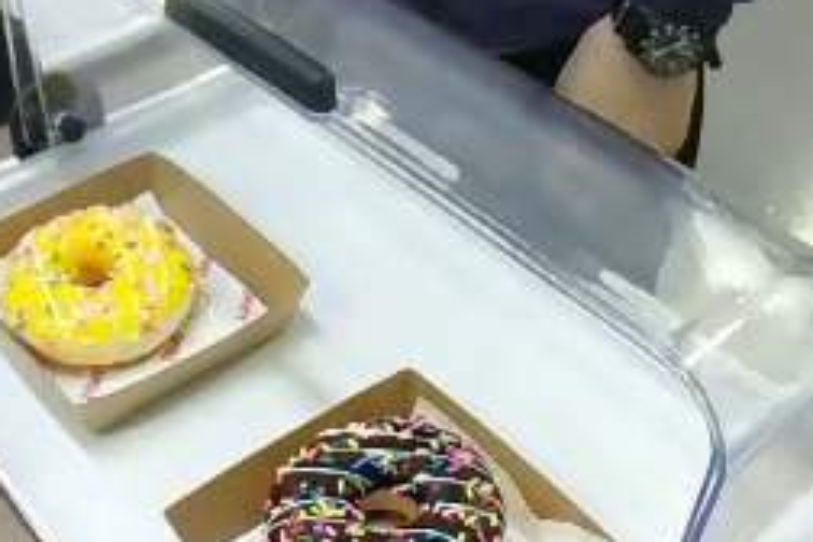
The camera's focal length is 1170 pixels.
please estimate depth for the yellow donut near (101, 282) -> 56.5 centimeters
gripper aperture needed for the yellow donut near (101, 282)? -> 9.3 centimeters
